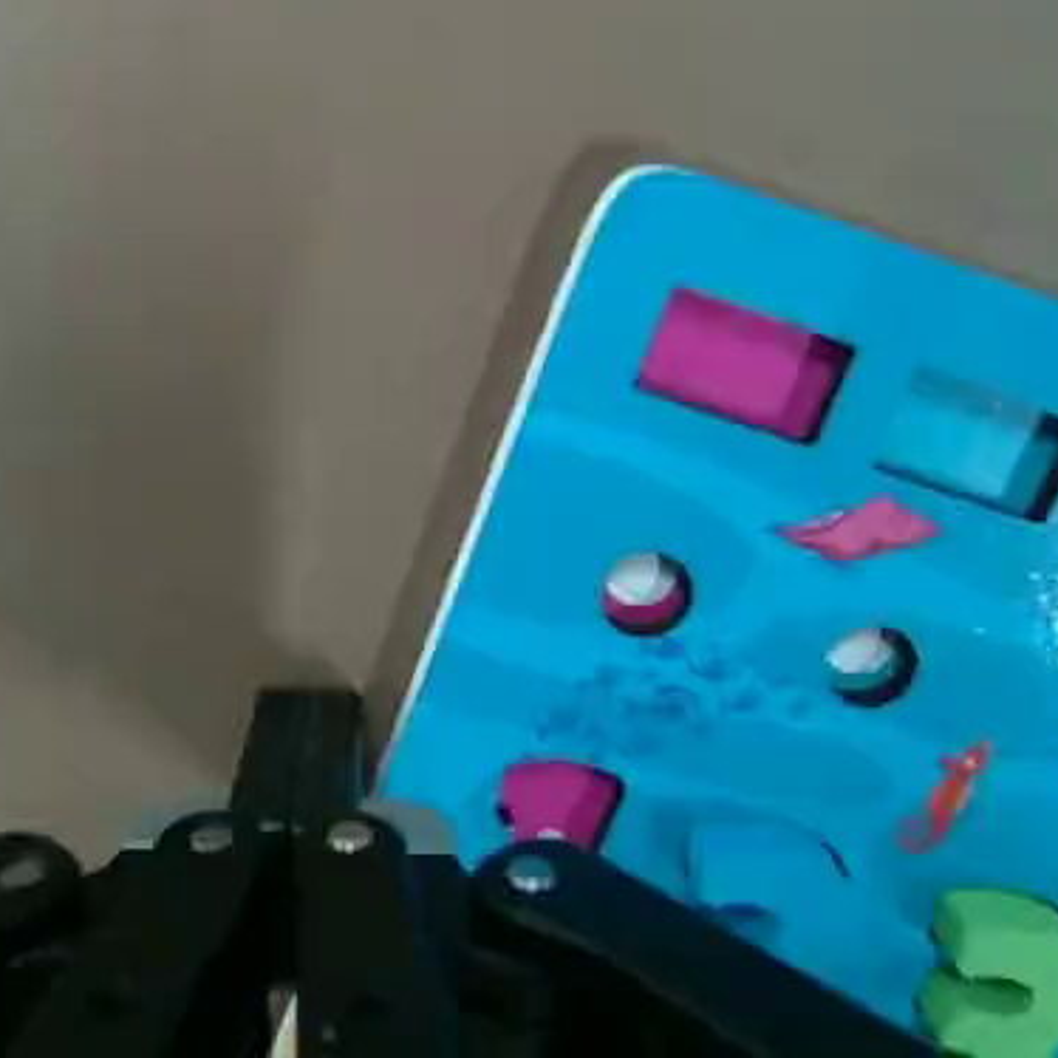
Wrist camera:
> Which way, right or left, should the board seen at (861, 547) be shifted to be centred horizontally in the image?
left
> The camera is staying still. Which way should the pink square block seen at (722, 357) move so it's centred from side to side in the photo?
left
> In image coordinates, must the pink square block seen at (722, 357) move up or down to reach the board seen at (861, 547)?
down
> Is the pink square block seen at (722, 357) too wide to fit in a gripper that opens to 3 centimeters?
no
